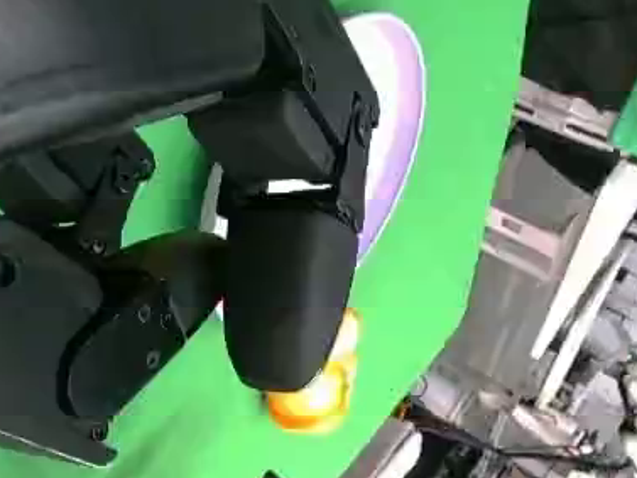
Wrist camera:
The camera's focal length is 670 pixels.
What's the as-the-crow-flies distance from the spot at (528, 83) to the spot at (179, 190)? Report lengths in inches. 38.8 inches
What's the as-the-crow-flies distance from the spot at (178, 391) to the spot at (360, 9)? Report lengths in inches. 9.5 inches
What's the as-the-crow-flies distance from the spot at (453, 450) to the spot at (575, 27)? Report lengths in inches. 97.1 inches
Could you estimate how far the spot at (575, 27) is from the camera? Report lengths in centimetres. 105.2 centimetres
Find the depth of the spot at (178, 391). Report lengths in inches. 15.1 inches
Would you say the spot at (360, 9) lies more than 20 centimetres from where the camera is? Yes
